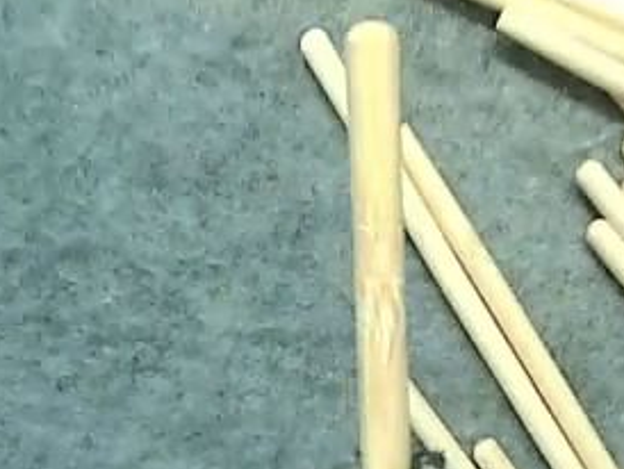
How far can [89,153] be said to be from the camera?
0.21 meters

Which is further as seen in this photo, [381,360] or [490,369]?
[490,369]

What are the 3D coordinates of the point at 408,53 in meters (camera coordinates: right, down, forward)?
(0.019, -0.034, 0.200)

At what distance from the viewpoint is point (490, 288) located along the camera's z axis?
0.20 metres

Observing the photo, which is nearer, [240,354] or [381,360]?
[381,360]

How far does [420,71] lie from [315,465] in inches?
3.22

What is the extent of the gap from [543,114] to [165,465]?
4.09 inches

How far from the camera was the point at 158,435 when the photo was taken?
21.2 cm

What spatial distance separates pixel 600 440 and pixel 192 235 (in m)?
0.09

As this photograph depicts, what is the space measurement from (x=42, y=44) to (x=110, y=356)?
0.200 ft

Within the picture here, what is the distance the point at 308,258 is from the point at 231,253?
1.5cm

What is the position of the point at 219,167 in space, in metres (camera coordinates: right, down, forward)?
(-0.018, -0.013, 0.206)

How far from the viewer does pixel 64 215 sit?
210 mm

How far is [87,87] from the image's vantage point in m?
0.21

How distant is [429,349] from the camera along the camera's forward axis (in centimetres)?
20.5

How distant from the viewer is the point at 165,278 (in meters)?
0.21

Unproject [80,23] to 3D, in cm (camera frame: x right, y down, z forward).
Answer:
(-4.3, -3.9, 20.6)

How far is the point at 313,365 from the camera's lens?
208 millimetres

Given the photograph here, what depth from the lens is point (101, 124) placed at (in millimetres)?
207

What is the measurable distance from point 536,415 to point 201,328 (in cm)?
7.0
